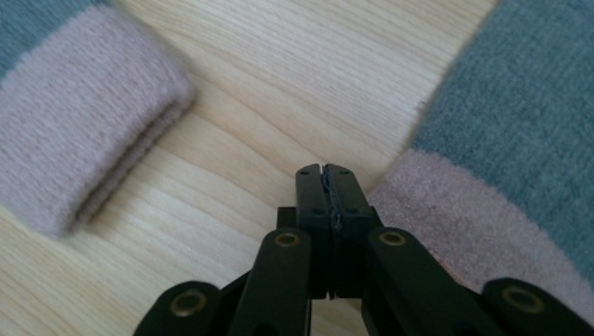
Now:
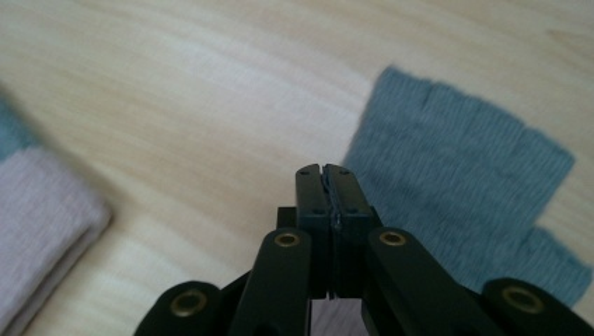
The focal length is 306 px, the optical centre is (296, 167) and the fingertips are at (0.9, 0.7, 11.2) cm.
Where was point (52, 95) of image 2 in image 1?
out of view
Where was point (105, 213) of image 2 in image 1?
[191, 89]
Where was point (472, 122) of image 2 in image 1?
out of view
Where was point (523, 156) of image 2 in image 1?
out of view
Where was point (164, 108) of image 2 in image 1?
out of view
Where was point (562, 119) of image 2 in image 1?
out of view
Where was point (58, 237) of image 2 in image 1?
[142, 105]
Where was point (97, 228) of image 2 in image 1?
[181, 106]
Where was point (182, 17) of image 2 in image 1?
out of view
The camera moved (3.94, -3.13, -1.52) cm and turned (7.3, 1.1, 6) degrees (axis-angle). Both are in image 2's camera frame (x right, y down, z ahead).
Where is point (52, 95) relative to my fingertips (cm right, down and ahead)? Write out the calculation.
Match in image 1: out of view, so can't triangulate
Depth ~ 15.8 cm
Right of the camera ~ -12.8 cm
Down from the camera ~ -3.8 cm
From the fingertips = (right, down, depth) - fingertips = (-12.8, -3.8, 15.8) - (0.9, 0.7, 11.2) = (-13.7, -4.5, 4.6) cm
Would closing now pinch that exact spot? no
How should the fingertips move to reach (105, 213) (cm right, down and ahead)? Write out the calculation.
Match in image 1: (191, 89)
Lens distortion: small
Corrected for the turn = (191, 89) rotated by (-7.3, -1.1, -6) degrees = (181, 140)
Shift in x = 181 - 105 = 76 px
Pixels from centre = 181 - 296 = -115 px
Depth = (focal length * move right - pixels from centre * move ahead) / shift = (306 * 3.94 - (-115) * (-1.52)) / 76 = (1205.64 - 174.8) / 76 = 1030.84 / 76 = 13.6 cm
Right of the camera = (x - centre x) * depth / focal length = (105 - 296) * 13.6 / 306 = -8.5 cm
Down from the camera = (y - centre y) * depth / focal length = (213 - 167) * 13.6 / 306 = 2.0 cm
From the fingertips = (right, down, depth) - fingertips = (-8.5, 2.0, 13.6) - (0.9, 0.7, 11.2) = (-9.4, 1.3, 2.4) cm
Would closing now pinch that exact spot? no
